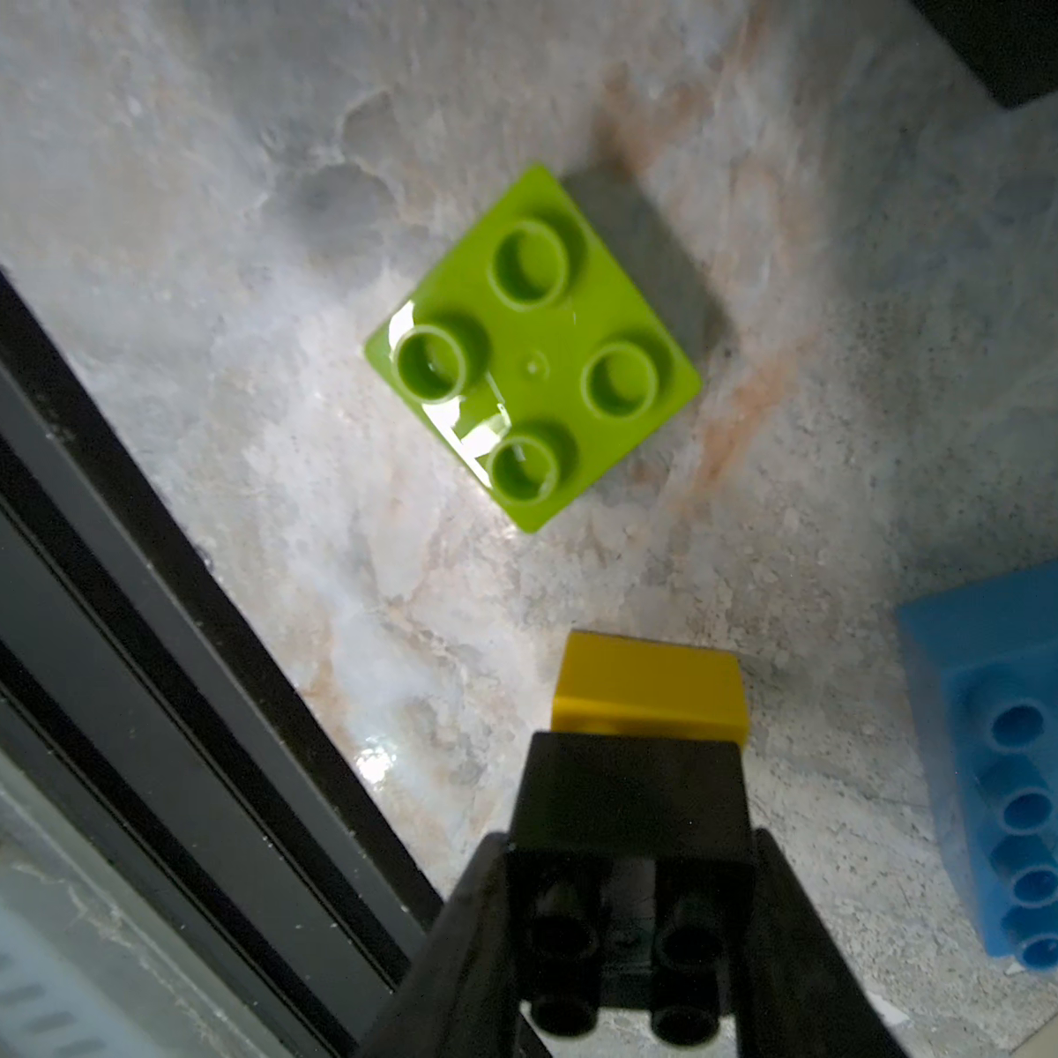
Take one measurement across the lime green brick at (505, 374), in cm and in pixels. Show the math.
Real span ≈ 2.9 cm
Edge pixels: (436, 435), (623, 272)
Span in the image = √((623 - 436)² + (435 - 272)²) = 248 px
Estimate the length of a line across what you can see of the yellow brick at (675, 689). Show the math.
Real span ≈ 3.1 cm
Edge pixels: (558, 680), (743, 695)
Span in the image = √((743 - 558)² + (695 - 680)²) = 186 px
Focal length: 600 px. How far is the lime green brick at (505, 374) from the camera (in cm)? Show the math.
Depth = focal length · real span / span in the image = 600 · 2.9 / 248 = 7.0 cm
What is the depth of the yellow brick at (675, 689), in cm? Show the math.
Depth = focal length · real span / span in the image = 600 · 3.1 / 186 = 10.0 cm
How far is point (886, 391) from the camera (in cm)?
9.2
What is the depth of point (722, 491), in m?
0.10
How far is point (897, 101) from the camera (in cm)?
7.7
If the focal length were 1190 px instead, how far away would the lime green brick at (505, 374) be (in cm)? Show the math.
Depth = focal length · real span / span in the image = 1190 · 2.9 / 248 = 13.9 cm
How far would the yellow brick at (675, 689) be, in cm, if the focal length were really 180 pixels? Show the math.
Depth = focal length · real span / span in the image = 180 · 3.1 / 186 = 3.0 cm
